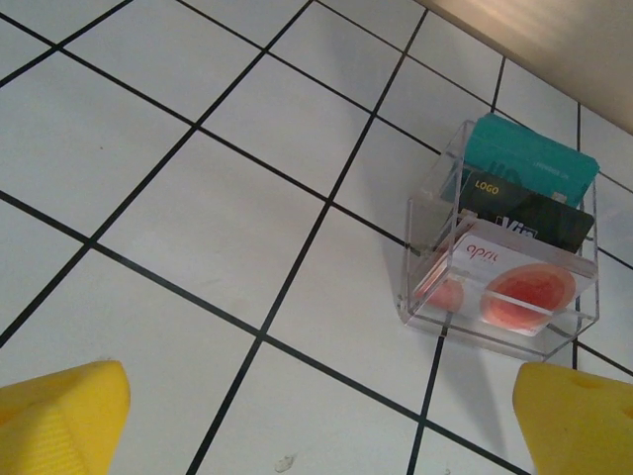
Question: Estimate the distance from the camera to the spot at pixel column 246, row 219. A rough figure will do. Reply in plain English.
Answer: The distance from the camera to the spot at pixel column 246, row 219 is 9 inches.

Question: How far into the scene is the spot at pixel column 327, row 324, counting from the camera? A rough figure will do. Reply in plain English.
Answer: From the viewpoint of this photo, the spot at pixel column 327, row 324 is 9 inches away.

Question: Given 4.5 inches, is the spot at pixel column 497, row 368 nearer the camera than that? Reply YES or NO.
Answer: NO.

